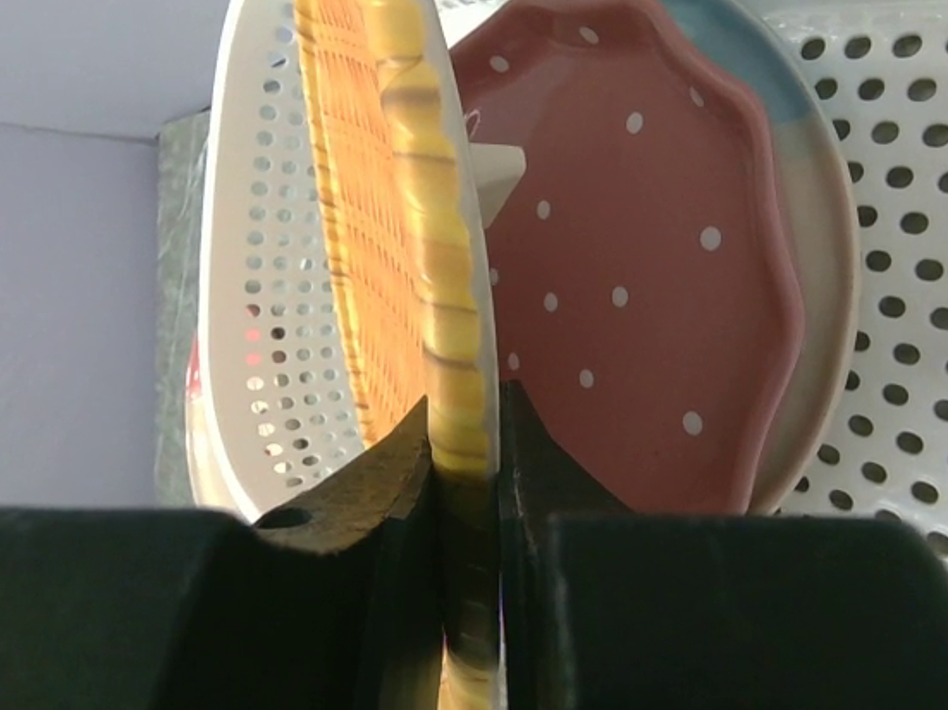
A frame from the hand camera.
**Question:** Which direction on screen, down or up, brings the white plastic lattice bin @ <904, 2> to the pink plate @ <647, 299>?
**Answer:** down

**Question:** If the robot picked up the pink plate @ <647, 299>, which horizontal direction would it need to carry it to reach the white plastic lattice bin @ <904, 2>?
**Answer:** right

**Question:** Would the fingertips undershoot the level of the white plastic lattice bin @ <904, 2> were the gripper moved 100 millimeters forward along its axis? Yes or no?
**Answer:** No.

